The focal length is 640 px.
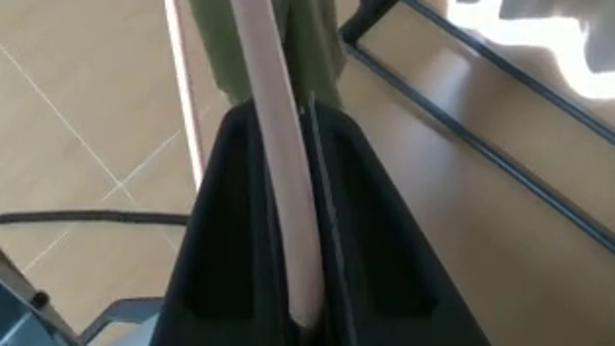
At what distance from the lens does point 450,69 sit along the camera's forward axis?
4.249 feet

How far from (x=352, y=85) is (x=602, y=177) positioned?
0.48 meters

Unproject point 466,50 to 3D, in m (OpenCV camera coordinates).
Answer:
(0.316, -0.246, 1.302)

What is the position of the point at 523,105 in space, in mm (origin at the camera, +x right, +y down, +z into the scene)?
(406, -129, 1245)

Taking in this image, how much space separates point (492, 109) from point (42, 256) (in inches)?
37.07

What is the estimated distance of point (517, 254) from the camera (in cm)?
115.4

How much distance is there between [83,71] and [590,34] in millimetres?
1033

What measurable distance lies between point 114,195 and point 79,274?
0.565 ft

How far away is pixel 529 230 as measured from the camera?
3.820 ft

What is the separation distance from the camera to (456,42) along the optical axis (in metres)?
1.31

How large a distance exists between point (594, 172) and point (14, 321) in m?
1.05

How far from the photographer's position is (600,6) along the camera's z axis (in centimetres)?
110.6

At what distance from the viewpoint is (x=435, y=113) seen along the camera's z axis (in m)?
1.26

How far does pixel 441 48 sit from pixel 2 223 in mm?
984

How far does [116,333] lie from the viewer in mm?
1012

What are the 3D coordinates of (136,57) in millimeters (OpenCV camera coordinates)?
(-381, -257, 1394)

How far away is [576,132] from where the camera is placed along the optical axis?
3.969ft

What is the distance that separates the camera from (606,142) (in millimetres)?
1196
